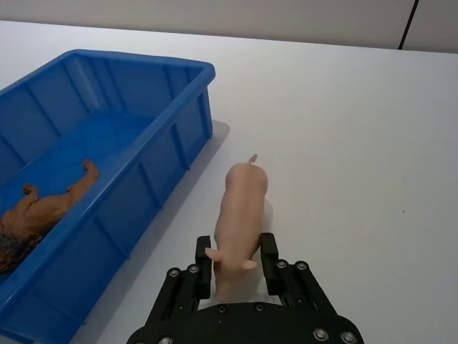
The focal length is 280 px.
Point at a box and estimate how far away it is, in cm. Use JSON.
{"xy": [175, 140], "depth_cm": 22.8}
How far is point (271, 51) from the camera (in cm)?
41.9
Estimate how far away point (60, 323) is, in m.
0.158
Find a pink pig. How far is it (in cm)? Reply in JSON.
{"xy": [242, 205], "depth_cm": 17.9}
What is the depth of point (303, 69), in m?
0.375
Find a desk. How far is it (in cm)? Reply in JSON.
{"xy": [343, 107], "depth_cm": 31.2}
